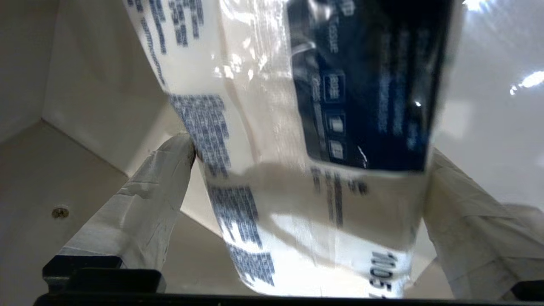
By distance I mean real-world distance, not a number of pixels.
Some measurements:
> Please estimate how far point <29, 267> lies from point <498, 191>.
about 9 in
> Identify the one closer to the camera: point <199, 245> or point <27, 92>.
point <27, 92>
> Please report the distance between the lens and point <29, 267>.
about 5 in
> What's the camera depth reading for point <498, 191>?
about 5 in
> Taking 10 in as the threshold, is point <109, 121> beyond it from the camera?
no
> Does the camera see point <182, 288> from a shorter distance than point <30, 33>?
no
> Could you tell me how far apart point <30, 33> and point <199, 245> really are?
about 6 in
